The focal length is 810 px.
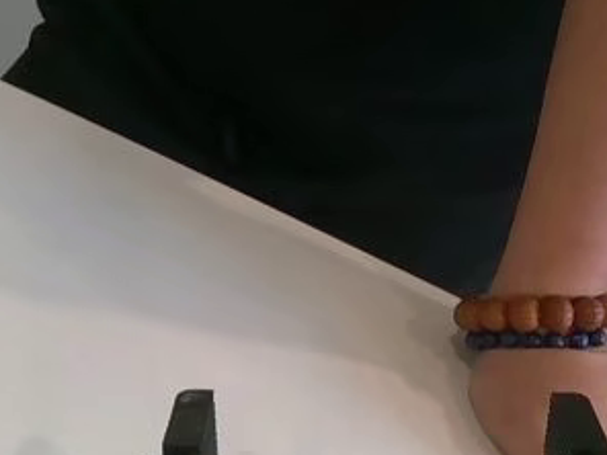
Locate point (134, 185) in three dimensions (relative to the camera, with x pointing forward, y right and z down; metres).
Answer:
(0.410, -0.085, -0.021)

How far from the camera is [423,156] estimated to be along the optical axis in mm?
485

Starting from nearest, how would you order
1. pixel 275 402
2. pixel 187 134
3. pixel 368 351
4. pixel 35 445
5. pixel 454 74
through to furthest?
pixel 35 445, pixel 275 402, pixel 368 351, pixel 454 74, pixel 187 134

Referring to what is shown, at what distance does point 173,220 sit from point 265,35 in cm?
12.6

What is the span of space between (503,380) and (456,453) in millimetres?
35

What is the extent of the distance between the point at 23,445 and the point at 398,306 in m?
0.192

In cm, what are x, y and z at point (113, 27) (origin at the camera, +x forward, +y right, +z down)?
(52.4, -12.3, -13.0)

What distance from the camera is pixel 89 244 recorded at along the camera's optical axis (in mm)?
356

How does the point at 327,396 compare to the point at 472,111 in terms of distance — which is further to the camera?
the point at 472,111

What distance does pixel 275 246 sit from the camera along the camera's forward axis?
402 millimetres

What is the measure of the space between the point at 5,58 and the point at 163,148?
1.123 m

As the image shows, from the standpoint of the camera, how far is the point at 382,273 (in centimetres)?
41.1

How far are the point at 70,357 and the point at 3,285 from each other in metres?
0.045

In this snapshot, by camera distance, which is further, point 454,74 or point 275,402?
point 454,74

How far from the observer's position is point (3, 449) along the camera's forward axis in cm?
25.3

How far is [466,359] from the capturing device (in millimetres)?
372

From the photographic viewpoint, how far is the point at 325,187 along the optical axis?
1.649 ft

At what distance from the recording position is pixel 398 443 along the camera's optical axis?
0.310m

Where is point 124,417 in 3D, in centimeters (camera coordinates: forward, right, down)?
(28.0, -6.1, 6.4)

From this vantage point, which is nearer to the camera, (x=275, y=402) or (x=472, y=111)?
(x=275, y=402)

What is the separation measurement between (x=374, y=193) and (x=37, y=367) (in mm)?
264

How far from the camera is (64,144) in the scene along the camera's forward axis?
1.380 feet

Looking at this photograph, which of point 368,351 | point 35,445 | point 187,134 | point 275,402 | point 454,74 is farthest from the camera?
point 187,134
